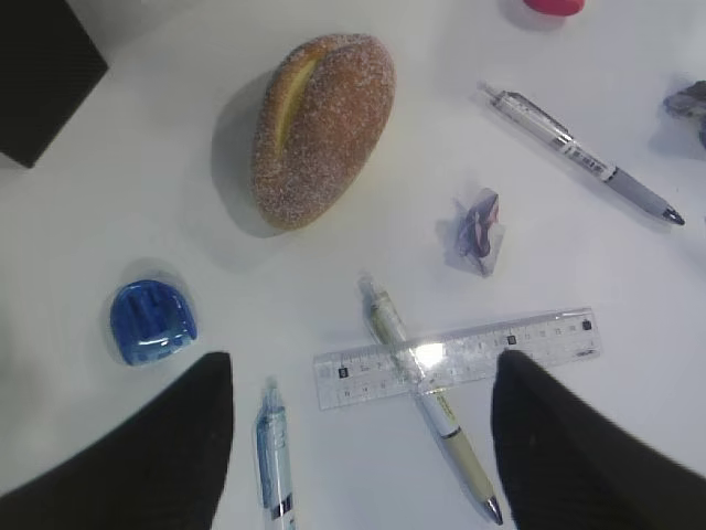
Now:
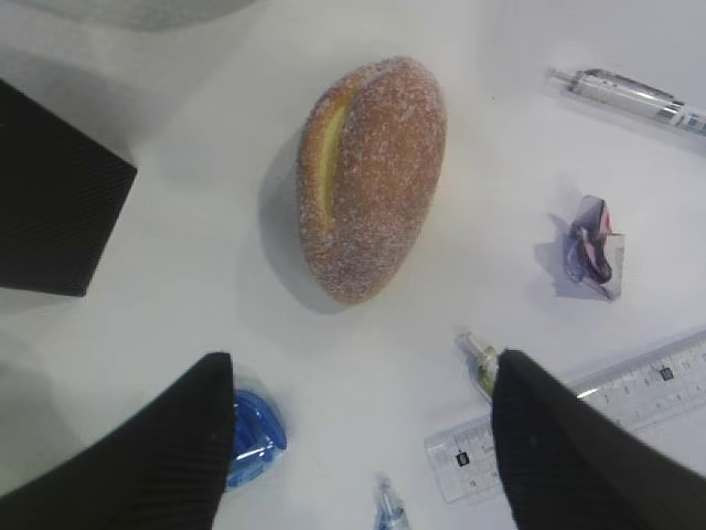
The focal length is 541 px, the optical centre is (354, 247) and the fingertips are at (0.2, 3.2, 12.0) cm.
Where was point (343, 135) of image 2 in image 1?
[310, 83]
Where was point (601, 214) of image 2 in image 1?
[493, 205]
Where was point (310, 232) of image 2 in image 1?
[263, 157]
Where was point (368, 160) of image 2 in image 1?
[327, 109]
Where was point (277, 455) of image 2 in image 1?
[186, 343]
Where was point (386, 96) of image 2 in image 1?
[352, 62]
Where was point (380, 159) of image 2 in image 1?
[336, 110]
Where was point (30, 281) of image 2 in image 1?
out of view
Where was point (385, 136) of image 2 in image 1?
[344, 93]
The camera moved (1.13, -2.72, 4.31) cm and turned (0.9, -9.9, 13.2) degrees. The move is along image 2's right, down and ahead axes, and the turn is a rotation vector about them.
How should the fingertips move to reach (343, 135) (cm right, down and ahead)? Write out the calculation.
Match in image 1: (310, 83)
Lens distortion: small
With the camera's turn undone = (310, 83) rotated by (-0.9, 9.9, -13.2) degrees = (368, 97)
Disparity in y = 97 - 135 = -38 px
Pixels from centre = 97 - 247 = -150 px
Depth = (focal length * move down - pixels from centre * move ahead) / disparity = (541 * (-2.72) - (-150) * 4.31) / (-38) = (-1471.52 - (-646.5)) / (-38) = -825.02 / (-38) = 21.7 cm
Right of the camera = (x - centre x) * depth / focal length = (343 - 354) * 21.7 / 541 = -0.4 cm
Down from the camera = (y - centre y) * depth / focal length = (135 - 247) * 21.7 / 541 = -4.5 cm
From the fingertips = (right, down, depth) - fingertips = (-0.4, -4.5, 21.7) - (0.2, 3.2, 12.0) = (-0.6, -7.7, 9.7) cm
Between the fingers? no
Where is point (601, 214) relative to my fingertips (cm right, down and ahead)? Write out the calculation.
Match in image 1: (493, 205)
Lens distortion: small
With the camera's turn undone = (493, 205) rotated by (-0.9, 9.9, -13.2) degrees = (584, 168)
Disparity in y = 168 - 214 = -46 px
Pixels from centre = 168 - 247 = -79 px
Depth = (focal length * move down - pixels from centre * move ahead) / disparity = (541 * (-2.72) - (-79) * 4.31) / (-46) = (-1471.52 - (-340.49)) / (-46) = -1131.03 / (-46) = 24.6 cm
Right of the camera = (x - centre x) * depth / focal length = (601 - 354) * 24.6 / 541 = 11.2 cm
Down from the camera = (y - centre y) * depth / focal length = (214 - 247) * 24.6 / 541 = -1.5 cm
From the fingertips = (right, down, depth) - fingertips = (11.2, -1.5, 24.6) - (0.2, 3.2, 12.0) = (11.0, -4.7, 12.6) cm
Between the fingers? no
